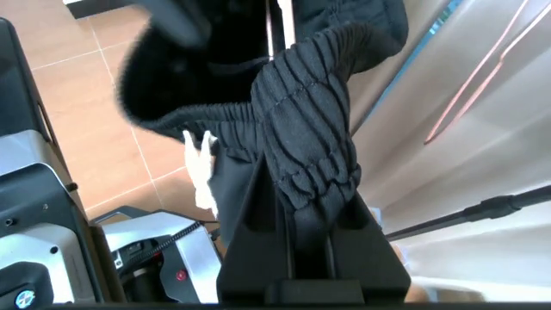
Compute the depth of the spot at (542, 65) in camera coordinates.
0.462 m
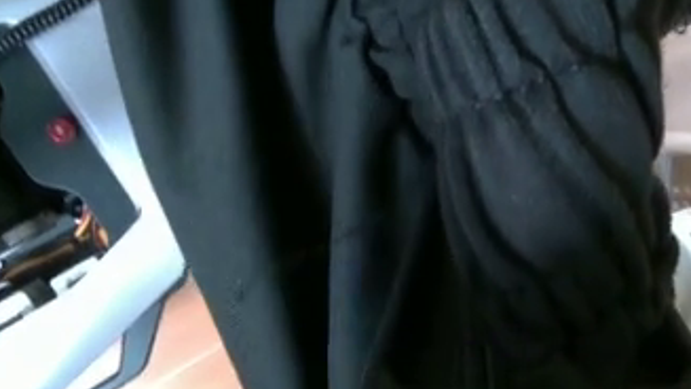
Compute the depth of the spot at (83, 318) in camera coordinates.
0.922 m
